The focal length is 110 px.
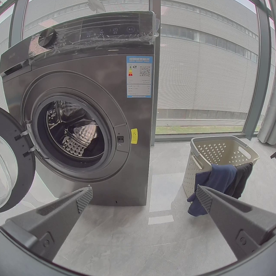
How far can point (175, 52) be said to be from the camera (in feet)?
2.698

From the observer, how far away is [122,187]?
49.4cm

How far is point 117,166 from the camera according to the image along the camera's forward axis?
0.428 m

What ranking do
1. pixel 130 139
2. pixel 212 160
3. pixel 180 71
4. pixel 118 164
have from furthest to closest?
pixel 180 71, pixel 212 160, pixel 118 164, pixel 130 139

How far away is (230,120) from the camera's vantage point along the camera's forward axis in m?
1.215

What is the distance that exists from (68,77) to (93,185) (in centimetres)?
45.8

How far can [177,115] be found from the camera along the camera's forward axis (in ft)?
3.802

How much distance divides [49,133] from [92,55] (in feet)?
1.311

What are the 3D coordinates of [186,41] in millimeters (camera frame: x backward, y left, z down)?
(-759, -444, -891)

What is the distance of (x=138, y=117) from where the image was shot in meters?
0.325

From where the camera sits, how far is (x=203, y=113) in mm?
1154

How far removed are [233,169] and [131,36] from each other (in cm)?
58.3

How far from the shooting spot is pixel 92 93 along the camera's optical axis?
293mm

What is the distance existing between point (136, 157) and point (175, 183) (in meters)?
0.505

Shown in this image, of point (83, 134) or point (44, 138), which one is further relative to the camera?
point (83, 134)

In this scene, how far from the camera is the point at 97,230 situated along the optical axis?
47.3cm

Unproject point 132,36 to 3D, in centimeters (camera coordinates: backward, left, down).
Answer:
(-20.4, 1.6, -24.0)

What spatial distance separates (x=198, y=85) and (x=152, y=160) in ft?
2.904

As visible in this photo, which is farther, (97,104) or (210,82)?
(210,82)

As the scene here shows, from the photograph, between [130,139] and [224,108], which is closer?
[130,139]

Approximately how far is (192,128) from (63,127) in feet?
4.226

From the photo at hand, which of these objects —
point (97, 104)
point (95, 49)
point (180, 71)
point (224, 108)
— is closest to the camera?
point (95, 49)

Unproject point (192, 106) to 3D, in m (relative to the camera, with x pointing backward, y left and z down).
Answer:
(-1.105, -0.596, -0.345)
